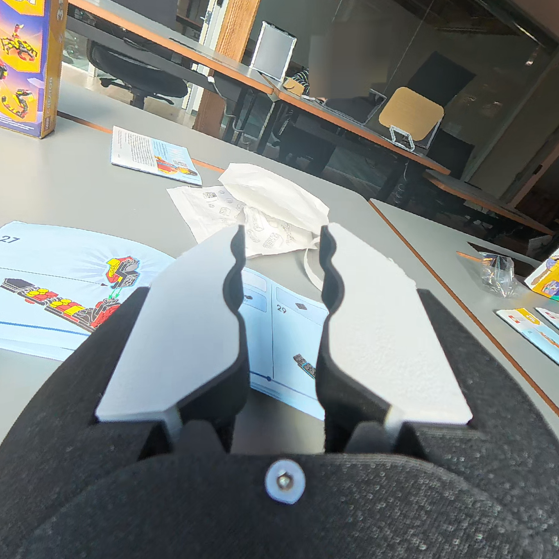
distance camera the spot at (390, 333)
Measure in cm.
8.0 cm.
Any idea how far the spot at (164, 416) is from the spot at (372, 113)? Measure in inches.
89.4 in.
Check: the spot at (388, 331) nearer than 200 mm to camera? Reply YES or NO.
YES.
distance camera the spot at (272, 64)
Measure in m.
2.166 m.
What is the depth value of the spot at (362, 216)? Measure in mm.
611 mm.
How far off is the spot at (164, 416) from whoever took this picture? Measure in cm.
6.4 cm.
